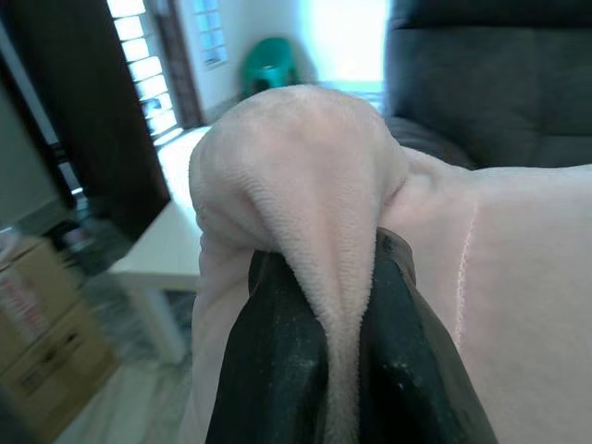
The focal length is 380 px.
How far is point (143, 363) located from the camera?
100.3 centimetres

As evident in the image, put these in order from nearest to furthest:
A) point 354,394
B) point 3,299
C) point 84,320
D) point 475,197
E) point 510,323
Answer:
point 354,394, point 510,323, point 475,197, point 3,299, point 84,320

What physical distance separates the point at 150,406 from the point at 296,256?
1.003m

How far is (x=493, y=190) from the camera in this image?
119 mm

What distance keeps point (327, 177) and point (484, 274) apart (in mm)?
59

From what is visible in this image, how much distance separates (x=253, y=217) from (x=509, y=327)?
0.069 m

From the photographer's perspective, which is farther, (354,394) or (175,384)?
(175,384)

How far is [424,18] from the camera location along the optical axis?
2.485 ft

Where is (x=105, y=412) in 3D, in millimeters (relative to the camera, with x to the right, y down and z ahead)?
(-460, 469, 888)

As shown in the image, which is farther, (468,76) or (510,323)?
(468,76)

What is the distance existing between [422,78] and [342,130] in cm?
77.8

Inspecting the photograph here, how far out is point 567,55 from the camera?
0.746m

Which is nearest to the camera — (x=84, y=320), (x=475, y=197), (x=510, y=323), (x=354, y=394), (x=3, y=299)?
(x=354, y=394)

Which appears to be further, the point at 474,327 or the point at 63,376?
the point at 63,376

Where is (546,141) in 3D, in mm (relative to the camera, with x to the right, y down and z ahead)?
(512, -154, 762)

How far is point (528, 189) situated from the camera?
117mm

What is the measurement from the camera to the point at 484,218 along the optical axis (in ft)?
0.364

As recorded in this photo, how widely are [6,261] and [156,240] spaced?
0.938 ft

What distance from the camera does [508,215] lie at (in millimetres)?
110

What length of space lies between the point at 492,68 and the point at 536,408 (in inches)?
32.47

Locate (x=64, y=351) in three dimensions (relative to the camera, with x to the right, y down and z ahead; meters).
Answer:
(-0.527, 0.304, 0.838)

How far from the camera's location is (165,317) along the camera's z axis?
896 mm

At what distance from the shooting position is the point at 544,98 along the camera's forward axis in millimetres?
752
